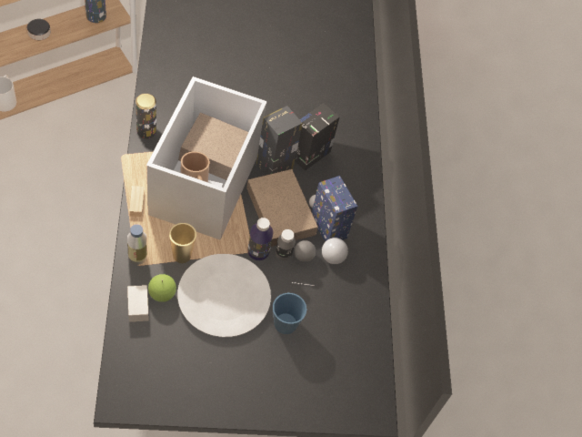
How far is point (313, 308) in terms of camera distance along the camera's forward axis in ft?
7.494

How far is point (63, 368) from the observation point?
3.103m

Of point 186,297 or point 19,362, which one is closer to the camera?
point 186,297

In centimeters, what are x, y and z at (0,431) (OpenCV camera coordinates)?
(-93.6, 68.4, 296.5)

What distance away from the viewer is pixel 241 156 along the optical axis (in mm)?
2234

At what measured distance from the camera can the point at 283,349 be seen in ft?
7.267

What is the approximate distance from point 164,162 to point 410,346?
0.760 m

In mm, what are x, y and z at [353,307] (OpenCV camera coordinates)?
(156, 222, 2299)

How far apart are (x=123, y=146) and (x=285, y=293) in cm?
162.9

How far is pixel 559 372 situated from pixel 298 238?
4.687 ft

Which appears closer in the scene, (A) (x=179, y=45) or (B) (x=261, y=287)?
(B) (x=261, y=287)

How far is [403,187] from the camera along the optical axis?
2.381 metres

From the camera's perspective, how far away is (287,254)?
2.322 meters

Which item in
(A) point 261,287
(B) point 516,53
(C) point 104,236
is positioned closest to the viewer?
(A) point 261,287

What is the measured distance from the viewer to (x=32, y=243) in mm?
3342

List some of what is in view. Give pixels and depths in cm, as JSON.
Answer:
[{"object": "bottle", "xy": [137, 245], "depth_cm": 221.3}, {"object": "box", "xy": [334, 208], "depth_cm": 226.2}]

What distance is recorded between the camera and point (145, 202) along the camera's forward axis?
2.390 m

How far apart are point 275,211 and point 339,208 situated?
0.641 feet
